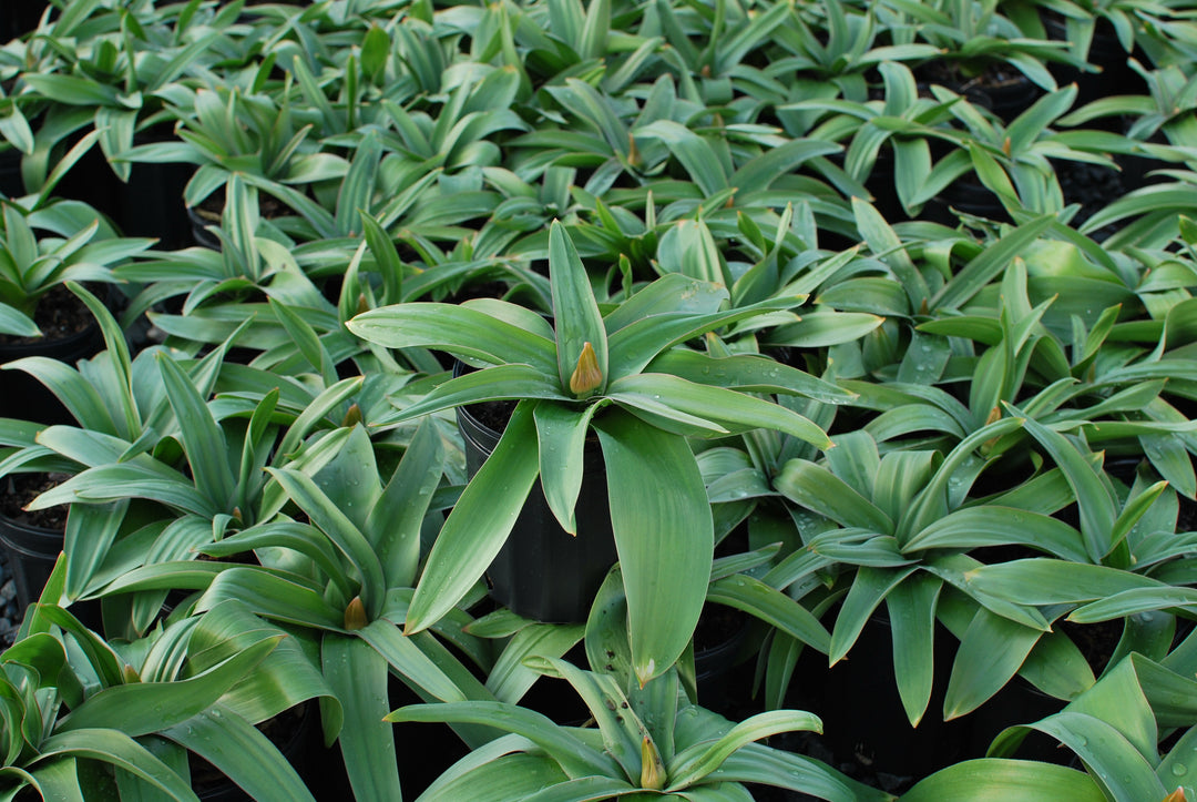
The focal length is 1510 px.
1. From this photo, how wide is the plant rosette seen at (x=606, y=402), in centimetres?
Around 38.4 cm.
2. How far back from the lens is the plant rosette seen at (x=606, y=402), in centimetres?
Around 125.9 cm.
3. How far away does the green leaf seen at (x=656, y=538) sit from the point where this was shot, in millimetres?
Around 1225 mm.
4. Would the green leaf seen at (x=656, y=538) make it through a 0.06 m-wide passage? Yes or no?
No.
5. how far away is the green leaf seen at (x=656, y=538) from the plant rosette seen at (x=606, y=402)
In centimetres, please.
Around 12.3 cm.
